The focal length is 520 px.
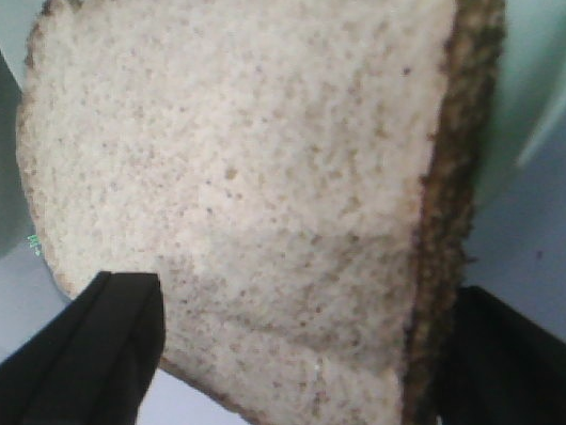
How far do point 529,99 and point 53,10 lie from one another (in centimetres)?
11.9

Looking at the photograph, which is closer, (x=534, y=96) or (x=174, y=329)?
(x=534, y=96)

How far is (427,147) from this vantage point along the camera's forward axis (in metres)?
0.08

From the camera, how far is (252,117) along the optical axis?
10.1 centimetres

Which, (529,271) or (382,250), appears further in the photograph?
(529,271)

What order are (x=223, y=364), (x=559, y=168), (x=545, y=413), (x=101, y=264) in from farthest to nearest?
(x=101, y=264) → (x=223, y=364) → (x=559, y=168) → (x=545, y=413)

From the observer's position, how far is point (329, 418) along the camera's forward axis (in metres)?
0.11

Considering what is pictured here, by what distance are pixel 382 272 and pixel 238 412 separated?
0.06 m

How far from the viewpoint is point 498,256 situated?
0.381ft

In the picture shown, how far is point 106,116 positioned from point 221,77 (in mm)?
45

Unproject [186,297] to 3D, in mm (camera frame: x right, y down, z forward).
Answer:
(-24, 21, 132)

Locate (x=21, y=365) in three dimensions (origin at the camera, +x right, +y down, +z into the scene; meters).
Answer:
(-0.038, 0.023, 0.080)

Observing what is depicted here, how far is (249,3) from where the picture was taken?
0.09m

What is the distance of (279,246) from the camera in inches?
4.15

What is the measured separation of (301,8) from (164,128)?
4.8cm

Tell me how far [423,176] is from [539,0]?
0.04 m

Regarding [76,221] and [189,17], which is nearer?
[189,17]

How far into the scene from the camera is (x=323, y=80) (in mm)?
88

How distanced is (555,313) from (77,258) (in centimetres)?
13.2

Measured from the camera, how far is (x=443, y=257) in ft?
0.29

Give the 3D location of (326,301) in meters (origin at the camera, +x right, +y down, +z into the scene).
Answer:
(0.008, 0.017, 0.101)

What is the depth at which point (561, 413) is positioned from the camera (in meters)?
0.07

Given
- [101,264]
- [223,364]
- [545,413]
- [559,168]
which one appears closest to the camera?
[545,413]
